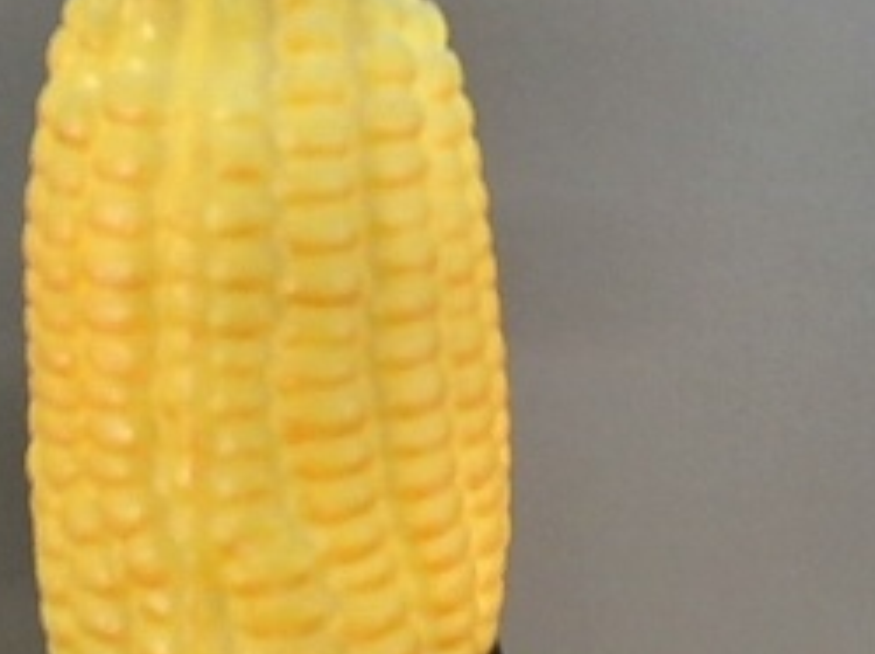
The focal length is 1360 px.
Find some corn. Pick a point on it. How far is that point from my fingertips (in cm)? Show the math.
Where the fingertips would meet: at (290, 652), depth ≈ 16.4 cm
Corn: at (267, 330), depth ≈ 11.3 cm
Forward = object depth - fingertip depth = 11.3 - 16.4 = -5.1 cm
Right of the fingertips ≈ 0.1 cm
Down from the fingertips ≈ -4.5 cm
Straight-line distance = √(forward² + right² + down²) = √((-5.1)² + 0.1² + (-4.5)²) = 6.8 cm
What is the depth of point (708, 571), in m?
0.315
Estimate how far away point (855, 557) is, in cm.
31.1
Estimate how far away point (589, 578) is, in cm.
31.9
